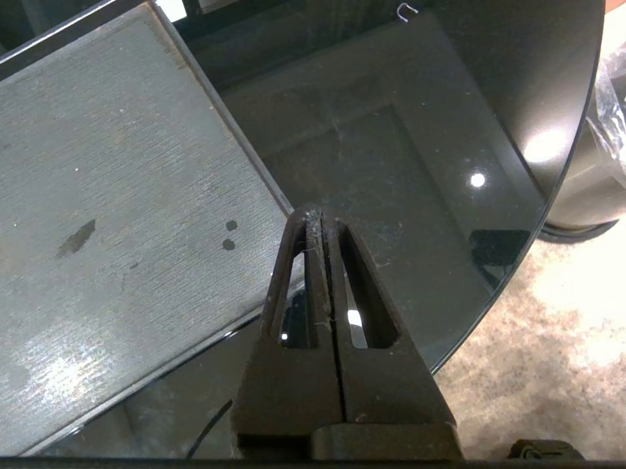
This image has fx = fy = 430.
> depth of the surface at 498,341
70 cm
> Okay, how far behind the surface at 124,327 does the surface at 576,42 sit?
6 cm
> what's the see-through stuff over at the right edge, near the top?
it looks like some crinkled clear plastic.
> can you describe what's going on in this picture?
a dark gripper points out over a shiny black surface with a curved edge, and a flat grey panel with a few dark spots lies on the left. lights are reflected in the glossy surface. a mottled, pale brownish floor shows at the lower right, with a shiny metallic thing and some clear plastic above it.
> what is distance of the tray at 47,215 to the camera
27 cm
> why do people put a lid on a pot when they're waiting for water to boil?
the lid keeps the heat in, so the water boils faster.
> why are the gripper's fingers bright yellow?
they aren't, they're dark, almost black
